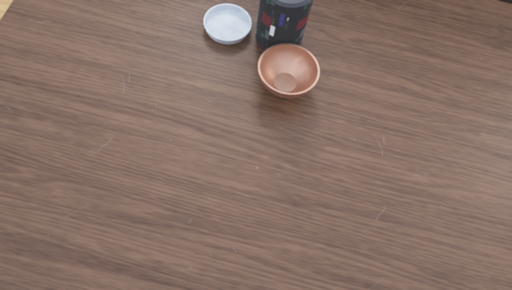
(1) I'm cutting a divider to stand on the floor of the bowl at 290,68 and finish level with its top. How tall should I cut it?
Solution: 3.5 centimeters
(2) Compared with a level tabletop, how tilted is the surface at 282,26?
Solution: 90 degrees
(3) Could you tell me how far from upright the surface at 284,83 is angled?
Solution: 90 degrees
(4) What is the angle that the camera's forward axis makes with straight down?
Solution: 27 degrees
